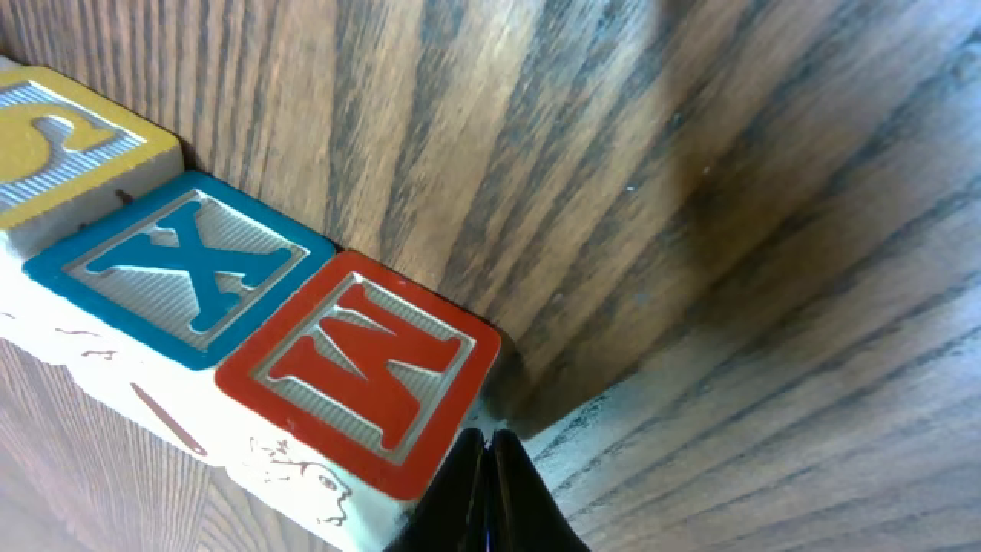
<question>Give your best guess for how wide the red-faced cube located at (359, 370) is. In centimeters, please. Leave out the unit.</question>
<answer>3</answer>
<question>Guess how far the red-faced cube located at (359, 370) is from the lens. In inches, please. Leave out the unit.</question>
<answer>3</answer>
